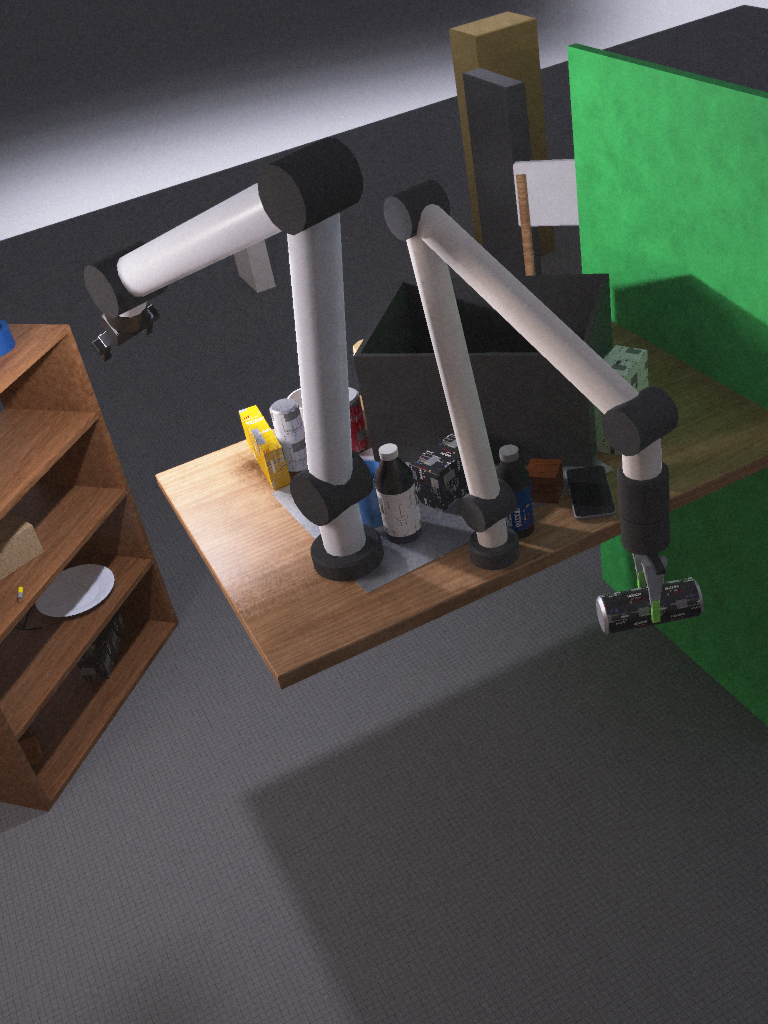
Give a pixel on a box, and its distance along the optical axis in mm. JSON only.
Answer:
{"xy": [440, 475], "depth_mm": 1842}

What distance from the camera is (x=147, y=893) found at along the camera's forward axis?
2.308 metres

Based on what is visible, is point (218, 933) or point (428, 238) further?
point (218, 933)

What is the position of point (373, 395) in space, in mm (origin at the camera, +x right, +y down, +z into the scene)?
(-19, -206, 1953)

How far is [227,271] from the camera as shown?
4943 mm

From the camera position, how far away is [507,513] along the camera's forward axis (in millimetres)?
1698

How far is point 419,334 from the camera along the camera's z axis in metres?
2.190

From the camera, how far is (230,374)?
4135mm

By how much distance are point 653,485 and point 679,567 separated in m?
1.192

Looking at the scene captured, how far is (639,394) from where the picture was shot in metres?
1.315

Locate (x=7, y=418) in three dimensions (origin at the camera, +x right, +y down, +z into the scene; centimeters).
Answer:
(-90.2, -22.4, 265.1)

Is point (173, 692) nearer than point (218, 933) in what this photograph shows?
No

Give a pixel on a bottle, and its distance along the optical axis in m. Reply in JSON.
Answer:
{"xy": [397, 497], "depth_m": 1.771}

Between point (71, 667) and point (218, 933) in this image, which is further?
point (71, 667)

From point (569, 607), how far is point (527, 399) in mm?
1049

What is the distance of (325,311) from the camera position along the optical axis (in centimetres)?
146.4

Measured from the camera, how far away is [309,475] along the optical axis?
168.5 cm

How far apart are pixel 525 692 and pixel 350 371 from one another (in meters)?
1.748

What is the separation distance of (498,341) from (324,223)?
82.8 centimetres
